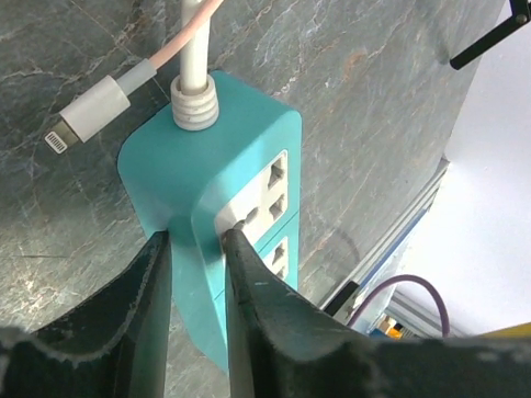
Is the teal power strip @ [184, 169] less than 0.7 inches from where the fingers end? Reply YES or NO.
NO

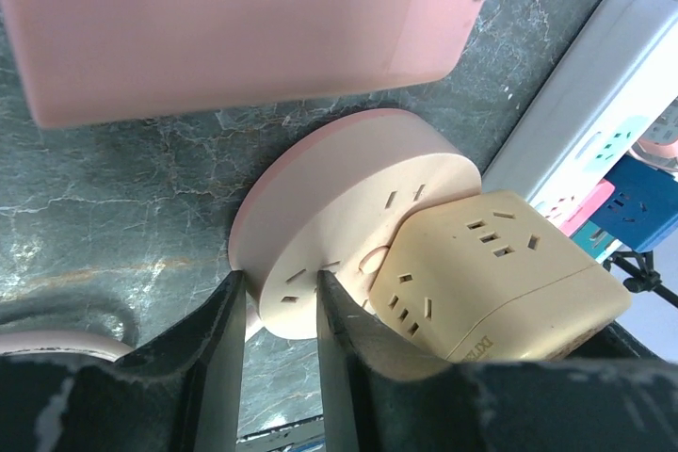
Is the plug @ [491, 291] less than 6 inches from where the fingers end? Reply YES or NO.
YES

